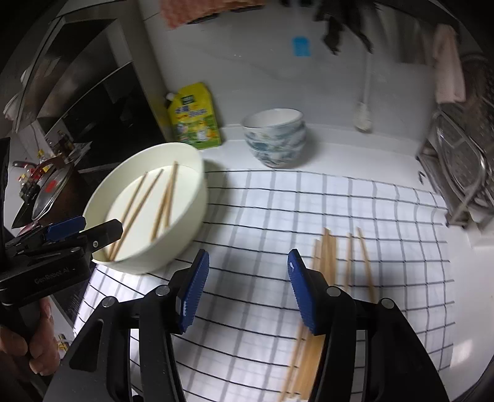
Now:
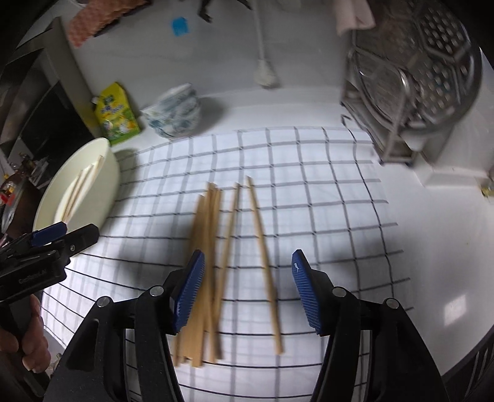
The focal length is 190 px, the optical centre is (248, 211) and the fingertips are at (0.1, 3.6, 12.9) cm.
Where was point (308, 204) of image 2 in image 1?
[403, 260]
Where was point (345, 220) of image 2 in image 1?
[424, 276]
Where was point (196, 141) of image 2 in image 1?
[304, 177]
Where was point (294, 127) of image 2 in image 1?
[393, 184]
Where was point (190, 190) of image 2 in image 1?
[304, 232]
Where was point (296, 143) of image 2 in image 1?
[394, 201]
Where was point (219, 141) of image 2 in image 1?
[329, 183]
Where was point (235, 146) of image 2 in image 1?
[345, 193]
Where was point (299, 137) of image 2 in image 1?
[399, 196]
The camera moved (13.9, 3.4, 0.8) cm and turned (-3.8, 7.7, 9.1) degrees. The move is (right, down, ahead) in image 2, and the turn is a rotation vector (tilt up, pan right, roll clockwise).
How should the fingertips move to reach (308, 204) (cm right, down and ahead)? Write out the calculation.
Same point in image 1: (403, 260)
Lens distortion: too large to triangulate
Depth: about 24.3 cm
Right of the camera: about 8.0 cm
Down from the camera: about -0.9 cm
Offset = (right, down, depth) - fingertips = (8.0, -0.9, 24.3) - (0.1, 3.6, 12.9) = (7.9, -4.5, 11.4) cm
Between the fingers? no
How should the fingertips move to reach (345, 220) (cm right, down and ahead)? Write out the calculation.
Same point in image 1: (424, 276)
Lens distortion: too large to triangulate
Depth: about 22.2 cm
Right of the camera: about 12.5 cm
Down from the camera: about 1.2 cm
Offset = (right, down, depth) - fingertips = (12.5, 1.2, 22.2) - (0.1, 3.6, 12.9) = (12.4, -2.4, 9.3) cm
Between the fingers? no
